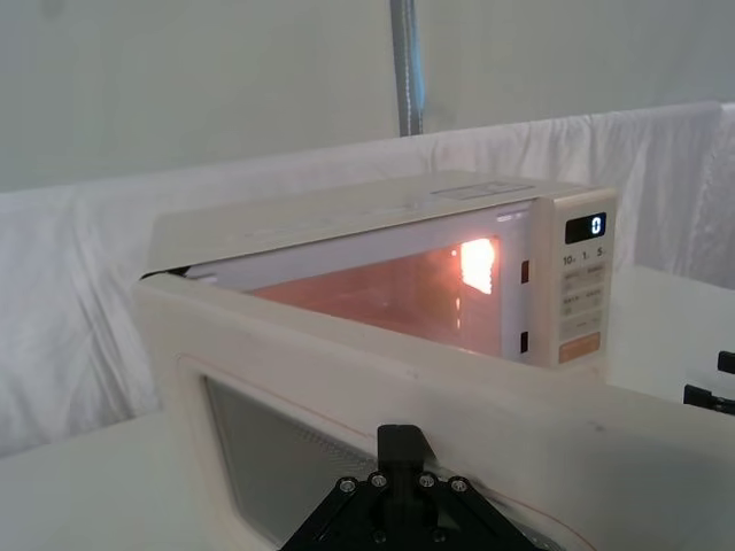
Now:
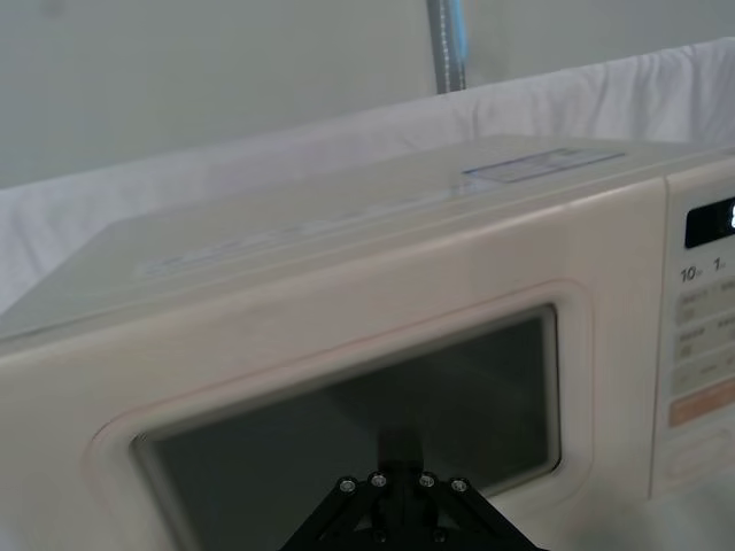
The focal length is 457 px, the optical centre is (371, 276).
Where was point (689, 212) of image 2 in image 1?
[567, 222]
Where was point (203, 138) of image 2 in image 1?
[204, 156]
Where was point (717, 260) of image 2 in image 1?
[584, 252]
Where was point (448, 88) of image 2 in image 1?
[409, 131]
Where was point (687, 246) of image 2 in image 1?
[566, 242]
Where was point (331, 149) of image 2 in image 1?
[323, 173]
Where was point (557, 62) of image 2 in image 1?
[495, 116]
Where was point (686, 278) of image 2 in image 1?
[566, 262]
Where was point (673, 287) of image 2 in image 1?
[558, 268]
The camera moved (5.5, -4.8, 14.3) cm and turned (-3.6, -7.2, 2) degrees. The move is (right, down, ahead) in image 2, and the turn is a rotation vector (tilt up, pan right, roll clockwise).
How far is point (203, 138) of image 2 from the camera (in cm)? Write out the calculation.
Match in image 1: (204, 156)
Lens distortion: small
Corrected for the turn = (204, 156) rotated by (3.6, 7.2, -2) degrees = (260, 135)
Parallax in x = 260 - 203 = 57 px
Pixels from centre = 260 - 371 = -111 px
Depth = (focal length * move right - pixels from centre * move ahead) / parallax = (457 * 5.5 - (-111) * 14.3) / 57 = (2513.5 - (-1587.3)) / 57 = 4100.8 / 57 = 71.9 cm
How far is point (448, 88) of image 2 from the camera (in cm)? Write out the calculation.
Match in image 1: (409, 131)
Lens distortion: small
Corrected for the turn = (409, 131) rotated by (3.6, 7.2, -2) degrees = (463, 93)
Parallax in x = 463 - 448 = 15 px
Pixels from centre = 463 - 371 = 92 px
Depth = (focal length * move right - pixels from centre * move ahead) / parallax = (457 * 5.5 - 92 * 14.3) / 15 = (2513.5 - 1315.6) / 15 = 1197.9 / 15 = 79.9 cm
